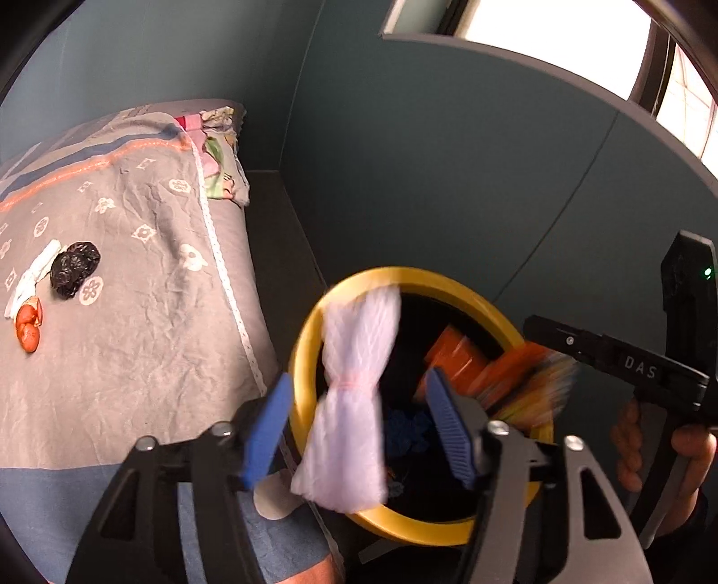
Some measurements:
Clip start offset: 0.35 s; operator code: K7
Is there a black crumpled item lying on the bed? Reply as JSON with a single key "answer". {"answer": "yes"}
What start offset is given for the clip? 0.35 s
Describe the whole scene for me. A gripper is near a bed with patterned grey bedding, and a pale, blurred item pinched in at the middle appears between its jaws, over a round bin with a yellow rim. A few small crumpled items lie on the bed, and a hand holds a black device marked DAS on the right. The walls are a dark blue-grey, with a bright window at the top right.
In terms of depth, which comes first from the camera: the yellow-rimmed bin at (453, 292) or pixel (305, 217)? The yellow-rimmed bin at (453, 292)
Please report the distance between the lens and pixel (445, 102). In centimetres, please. Approximately 40.8 cm
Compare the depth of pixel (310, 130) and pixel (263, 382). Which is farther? Pixel (310, 130)
